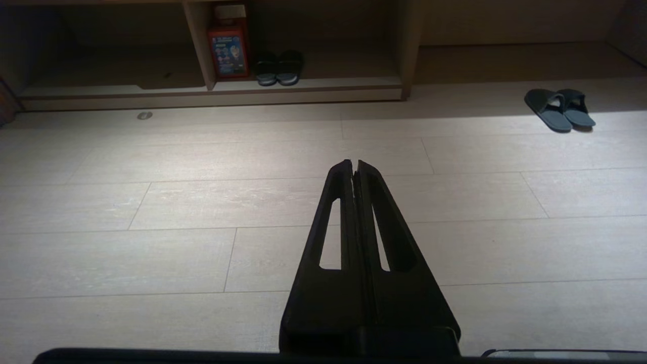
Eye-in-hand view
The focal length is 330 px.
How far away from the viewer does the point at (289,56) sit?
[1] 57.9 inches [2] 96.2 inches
1
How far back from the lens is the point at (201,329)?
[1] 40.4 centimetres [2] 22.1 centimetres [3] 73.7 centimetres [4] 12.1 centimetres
3
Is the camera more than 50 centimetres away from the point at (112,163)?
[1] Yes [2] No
1
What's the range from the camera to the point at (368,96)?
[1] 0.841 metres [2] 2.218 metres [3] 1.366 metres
3
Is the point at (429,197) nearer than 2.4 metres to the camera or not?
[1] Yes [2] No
1
